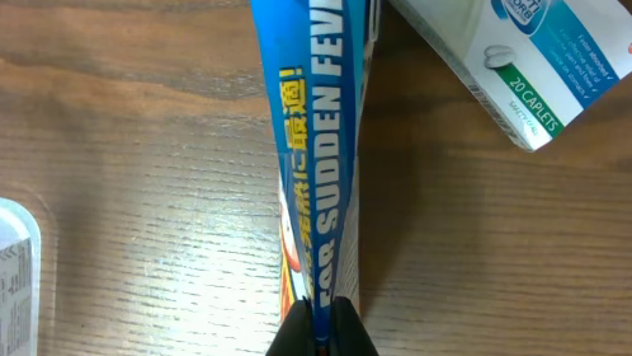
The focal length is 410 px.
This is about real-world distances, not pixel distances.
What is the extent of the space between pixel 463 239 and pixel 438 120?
5.3 cm

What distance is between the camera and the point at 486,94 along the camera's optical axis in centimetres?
14.3

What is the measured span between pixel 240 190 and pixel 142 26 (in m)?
0.084

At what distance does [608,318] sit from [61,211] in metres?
0.258

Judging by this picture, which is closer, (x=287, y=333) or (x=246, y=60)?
(x=287, y=333)

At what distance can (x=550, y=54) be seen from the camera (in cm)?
13.4

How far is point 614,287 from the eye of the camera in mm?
173

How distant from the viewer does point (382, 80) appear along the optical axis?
6.74 inches

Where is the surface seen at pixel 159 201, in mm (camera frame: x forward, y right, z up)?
(195, -74, -11)

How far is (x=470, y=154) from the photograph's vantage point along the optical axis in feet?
0.564

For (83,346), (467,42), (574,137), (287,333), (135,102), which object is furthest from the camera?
(83,346)

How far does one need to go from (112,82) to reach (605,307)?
0.241 metres

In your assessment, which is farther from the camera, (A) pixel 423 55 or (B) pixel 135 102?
(B) pixel 135 102

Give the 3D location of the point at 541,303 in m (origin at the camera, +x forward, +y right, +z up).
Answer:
(0.179, 0.099, -0.055)

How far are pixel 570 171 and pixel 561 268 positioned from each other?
0.043 metres

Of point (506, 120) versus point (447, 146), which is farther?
point (447, 146)

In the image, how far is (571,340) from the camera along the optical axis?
0.591 feet

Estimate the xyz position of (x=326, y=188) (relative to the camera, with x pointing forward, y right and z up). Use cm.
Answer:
(8.1, 0.2, -0.2)

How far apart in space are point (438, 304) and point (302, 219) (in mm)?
128

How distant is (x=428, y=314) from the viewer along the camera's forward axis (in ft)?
0.613

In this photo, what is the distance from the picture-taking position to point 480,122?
6.65 inches

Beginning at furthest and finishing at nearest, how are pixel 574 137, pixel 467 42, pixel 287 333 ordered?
pixel 574 137, pixel 467 42, pixel 287 333

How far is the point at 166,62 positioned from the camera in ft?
0.599
